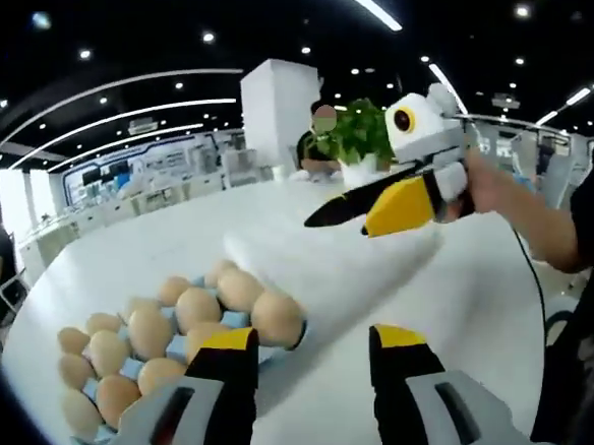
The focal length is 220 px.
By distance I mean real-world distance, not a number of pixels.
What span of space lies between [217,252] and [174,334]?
0.803ft

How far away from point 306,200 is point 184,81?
14.708ft

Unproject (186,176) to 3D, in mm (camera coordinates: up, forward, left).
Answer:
(692, 2871, 1650)

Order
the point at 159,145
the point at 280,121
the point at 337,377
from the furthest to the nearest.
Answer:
the point at 159,145 > the point at 280,121 > the point at 337,377

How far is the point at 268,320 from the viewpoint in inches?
5.53

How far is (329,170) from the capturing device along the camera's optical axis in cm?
101.9

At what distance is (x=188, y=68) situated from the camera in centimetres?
277.4

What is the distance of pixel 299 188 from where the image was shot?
0.882 m

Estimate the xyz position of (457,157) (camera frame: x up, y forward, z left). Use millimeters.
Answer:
(60, 149, -144)

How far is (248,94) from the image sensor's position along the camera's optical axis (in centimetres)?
347.3

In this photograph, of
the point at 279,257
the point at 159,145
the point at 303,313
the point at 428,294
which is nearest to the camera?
the point at 303,313

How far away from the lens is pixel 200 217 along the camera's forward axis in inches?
24.05

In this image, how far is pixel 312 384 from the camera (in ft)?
0.418

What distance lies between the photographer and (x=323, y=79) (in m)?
4.052

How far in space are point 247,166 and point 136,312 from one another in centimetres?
313.8

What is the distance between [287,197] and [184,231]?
1.195ft

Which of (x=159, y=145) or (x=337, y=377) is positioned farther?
(x=159, y=145)

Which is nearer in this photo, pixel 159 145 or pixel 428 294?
pixel 428 294

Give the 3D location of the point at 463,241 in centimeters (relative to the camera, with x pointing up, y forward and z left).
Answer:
(-3.2, 29.7, -29.2)

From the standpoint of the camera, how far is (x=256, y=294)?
179mm

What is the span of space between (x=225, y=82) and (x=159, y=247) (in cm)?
473.5

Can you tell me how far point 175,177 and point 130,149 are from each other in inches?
168.74
